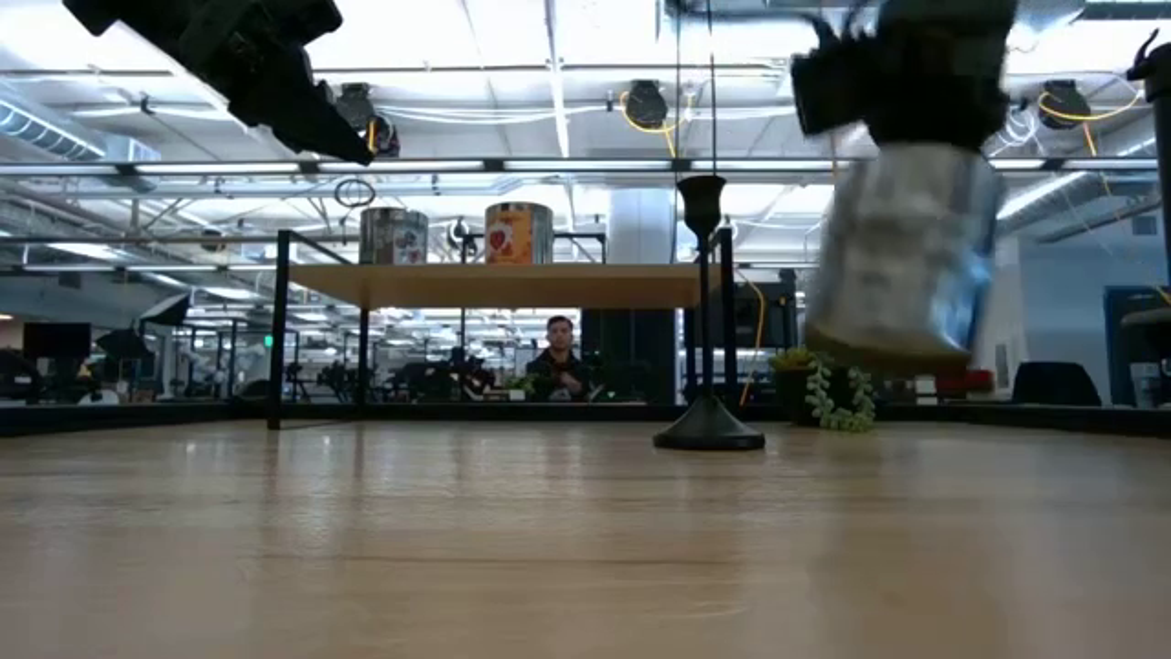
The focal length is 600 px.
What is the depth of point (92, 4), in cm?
41.2
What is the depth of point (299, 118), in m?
0.42
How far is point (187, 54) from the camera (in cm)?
34.6
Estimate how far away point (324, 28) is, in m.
0.46
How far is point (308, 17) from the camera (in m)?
0.44
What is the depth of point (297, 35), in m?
0.45
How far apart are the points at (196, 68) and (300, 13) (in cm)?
11.6
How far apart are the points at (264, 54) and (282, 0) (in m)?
0.05
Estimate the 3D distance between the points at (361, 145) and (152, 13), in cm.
15.7
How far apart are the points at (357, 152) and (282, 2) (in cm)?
11.1
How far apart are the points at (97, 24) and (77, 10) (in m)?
0.02
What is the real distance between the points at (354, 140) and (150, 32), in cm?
15.1
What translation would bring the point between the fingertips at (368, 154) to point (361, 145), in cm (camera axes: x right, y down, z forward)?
0.1, -0.2, -1.6
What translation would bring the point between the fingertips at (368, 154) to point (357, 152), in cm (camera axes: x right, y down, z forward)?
-0.2, 0.3, -1.6
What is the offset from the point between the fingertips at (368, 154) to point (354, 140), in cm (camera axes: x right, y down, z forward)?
-0.4, -0.5, -1.9
